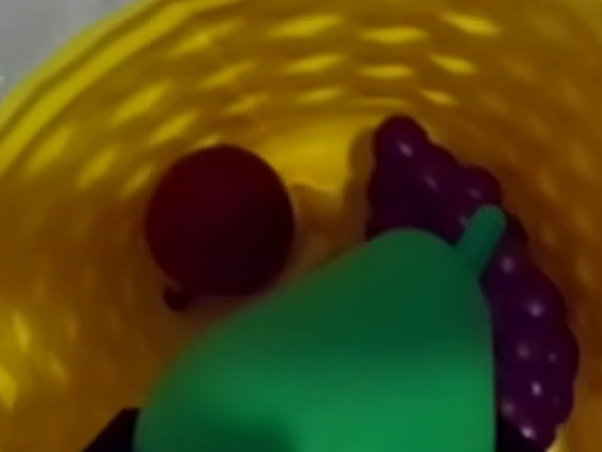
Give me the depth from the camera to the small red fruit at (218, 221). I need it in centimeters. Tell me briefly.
Roughly 21.4 cm.

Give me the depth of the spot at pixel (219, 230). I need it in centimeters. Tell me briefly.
Roughly 21.4 cm.

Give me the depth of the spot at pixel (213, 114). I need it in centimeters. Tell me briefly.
Roughly 20.9 cm.

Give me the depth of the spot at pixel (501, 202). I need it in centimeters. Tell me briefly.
Roughly 21.0 cm.

